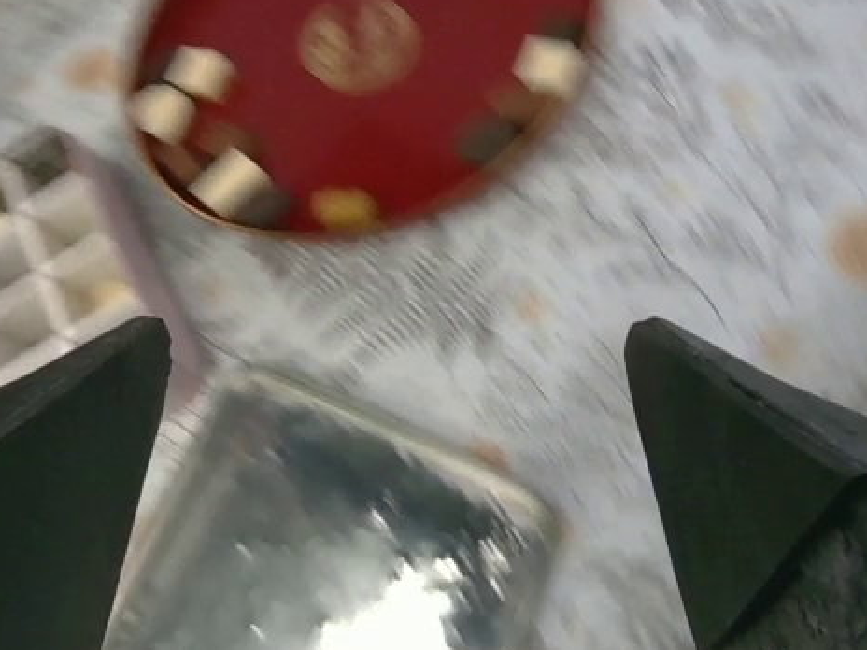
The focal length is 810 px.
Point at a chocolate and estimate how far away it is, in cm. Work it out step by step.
Location: (490, 135)
Endpoints: (465, 160), (507, 118)
Size in pixels = √((507 - 465)² + (160 - 118)²) = 59 px
Physical size ≈ 3.2 cm
Distance = focal length × physical size / size in pixels = 810 × 3.2 / 59 = 43.9 cm
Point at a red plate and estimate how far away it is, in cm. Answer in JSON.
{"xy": [369, 30], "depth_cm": 51.0}
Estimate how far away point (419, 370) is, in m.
0.41
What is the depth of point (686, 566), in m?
0.12
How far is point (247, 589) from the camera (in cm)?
37.4
